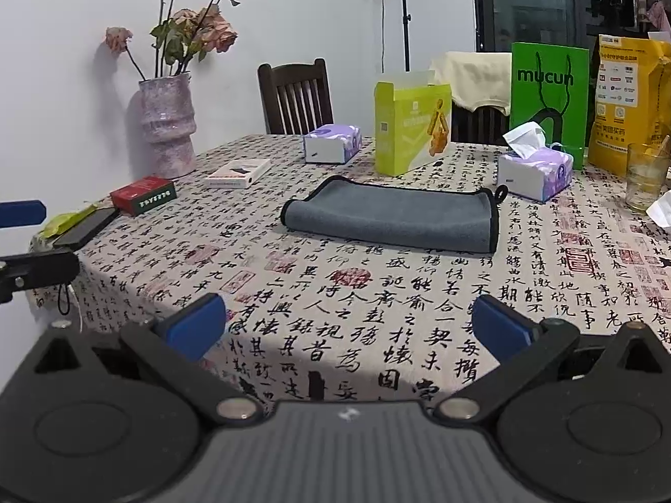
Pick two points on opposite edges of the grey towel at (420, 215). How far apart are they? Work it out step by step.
Real size ≈ 29.0 cm
Edge pixels: (283, 207), (498, 220)
Size in pixels = sqrt((498 - 283)^2 + (220 - 207)^2) = 215 px
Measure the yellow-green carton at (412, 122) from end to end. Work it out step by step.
Real size ≈ 20.0 cm
Edge pixels: (412, 72), (413, 168)
Size in pixels = sqrt((413 - 412)^2 + (168 - 72)^2) = 96 px
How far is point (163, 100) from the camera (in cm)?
74.7
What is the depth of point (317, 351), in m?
0.314
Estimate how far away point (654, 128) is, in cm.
59.2
